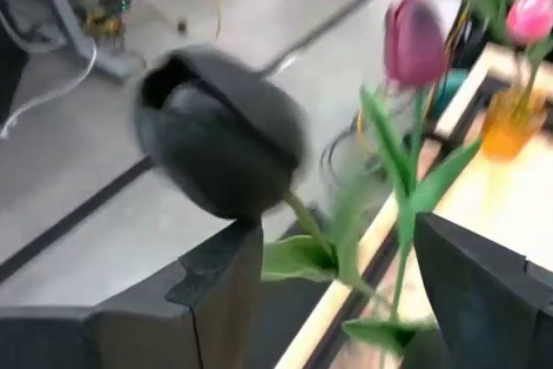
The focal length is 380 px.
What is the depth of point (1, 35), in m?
1.841
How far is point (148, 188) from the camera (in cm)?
154.6
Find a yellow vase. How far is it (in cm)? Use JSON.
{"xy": [516, 120], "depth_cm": 50.5}
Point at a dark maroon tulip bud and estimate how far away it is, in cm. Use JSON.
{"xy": [217, 120], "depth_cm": 9.5}
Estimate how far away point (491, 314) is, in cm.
7.0
